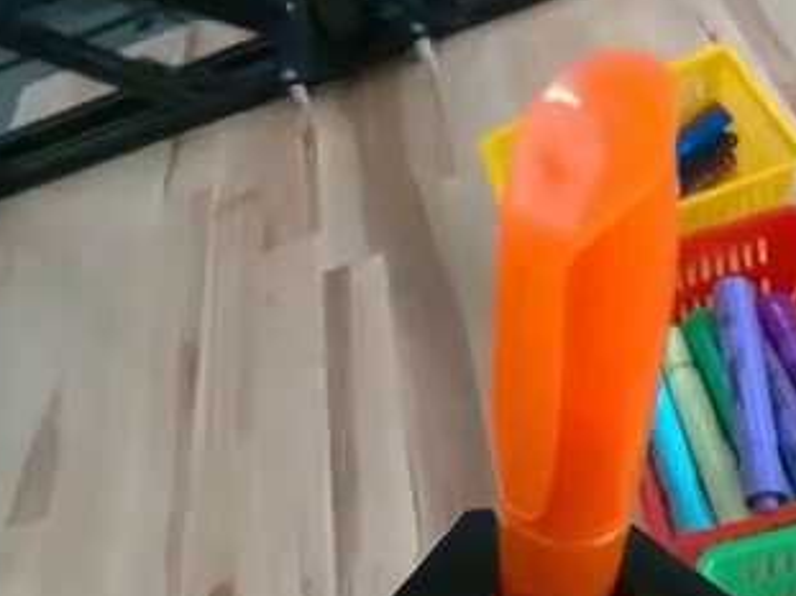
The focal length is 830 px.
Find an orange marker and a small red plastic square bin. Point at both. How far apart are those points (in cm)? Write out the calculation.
Orange marker: pixel (589, 205), depth ≈ 6.1 cm
Small red plastic square bin: pixel (771, 249), depth ≈ 39.7 cm
Offset across the image ≈ 14.8 cm
Depth offset = 39.7 - 6.1 = 33.6 cm
Total distance = sqrt(offset across the image^2 + depth offset^2) = sqrt(14.8^2 + 33.6^2) = 36.7 cm
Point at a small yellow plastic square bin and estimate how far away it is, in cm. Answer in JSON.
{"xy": [715, 78], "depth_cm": 47.7}
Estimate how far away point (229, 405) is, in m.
0.502
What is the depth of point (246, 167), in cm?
64.1
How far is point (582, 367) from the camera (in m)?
0.067
